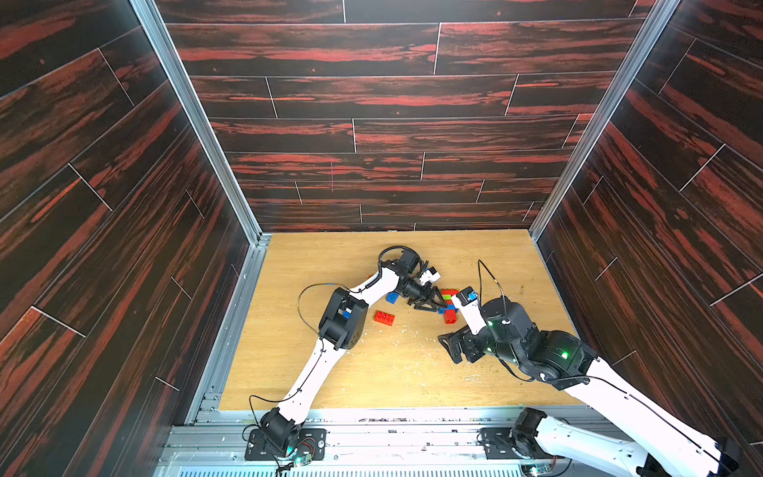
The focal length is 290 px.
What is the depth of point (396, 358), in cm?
90.3
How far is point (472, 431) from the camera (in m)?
0.791
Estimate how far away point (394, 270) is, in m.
0.837
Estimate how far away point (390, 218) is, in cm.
119.1
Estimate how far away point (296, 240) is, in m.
1.228
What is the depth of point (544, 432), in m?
0.626
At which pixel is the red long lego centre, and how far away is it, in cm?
(380, 317), 96.7 cm
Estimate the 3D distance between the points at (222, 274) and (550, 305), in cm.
115.2
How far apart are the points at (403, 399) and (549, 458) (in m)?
0.385
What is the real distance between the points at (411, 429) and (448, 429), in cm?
10.1
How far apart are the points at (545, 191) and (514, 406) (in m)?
0.761
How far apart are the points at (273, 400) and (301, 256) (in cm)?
60.4
